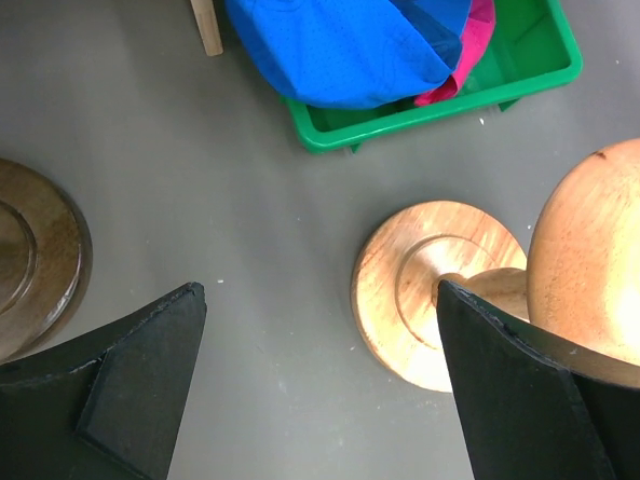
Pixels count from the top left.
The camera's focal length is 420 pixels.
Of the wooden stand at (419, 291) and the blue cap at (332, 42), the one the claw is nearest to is the blue cap.
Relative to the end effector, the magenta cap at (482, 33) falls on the right.
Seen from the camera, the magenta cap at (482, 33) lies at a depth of 33 centimetres.
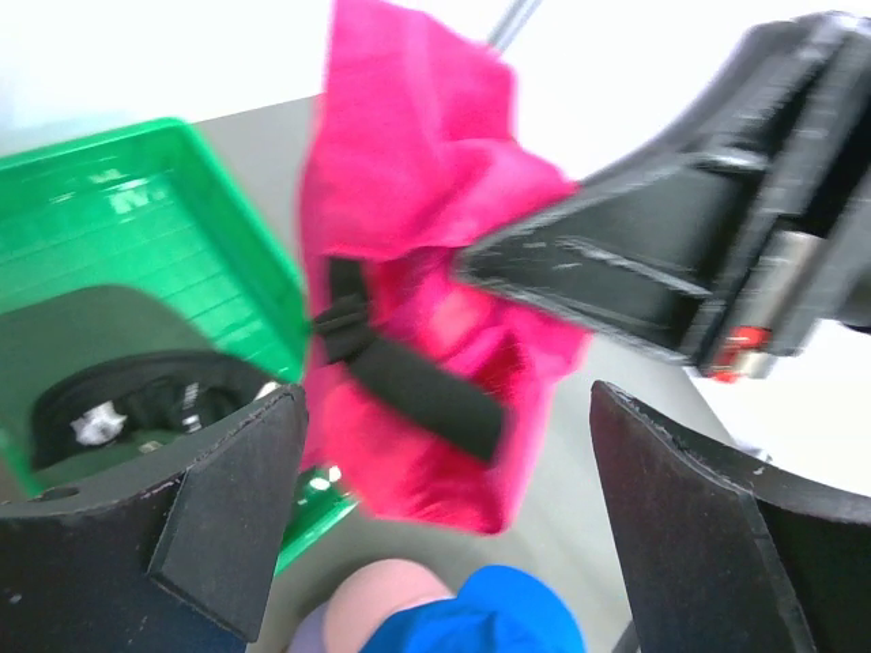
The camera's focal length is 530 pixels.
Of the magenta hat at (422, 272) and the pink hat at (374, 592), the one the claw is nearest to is the magenta hat.
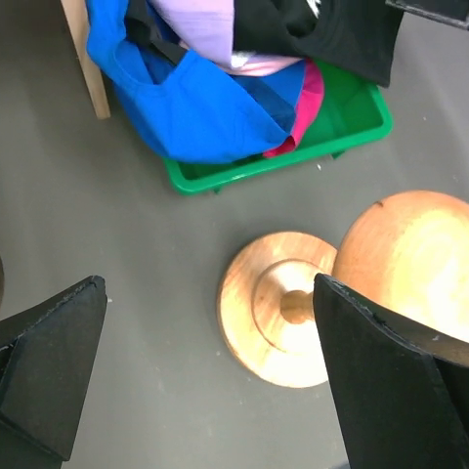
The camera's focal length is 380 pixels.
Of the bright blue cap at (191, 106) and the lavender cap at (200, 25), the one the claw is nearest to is the bright blue cap.
